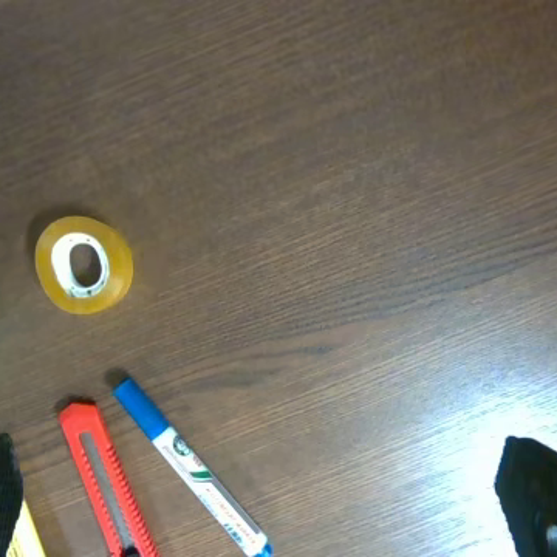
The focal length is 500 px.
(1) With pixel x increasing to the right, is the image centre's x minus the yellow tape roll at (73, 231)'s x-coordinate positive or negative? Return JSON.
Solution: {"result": "positive"}
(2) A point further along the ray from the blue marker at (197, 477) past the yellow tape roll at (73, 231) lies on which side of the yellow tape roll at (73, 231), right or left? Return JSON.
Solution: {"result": "left"}
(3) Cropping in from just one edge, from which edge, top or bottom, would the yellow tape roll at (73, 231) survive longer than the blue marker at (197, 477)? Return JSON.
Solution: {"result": "bottom"}
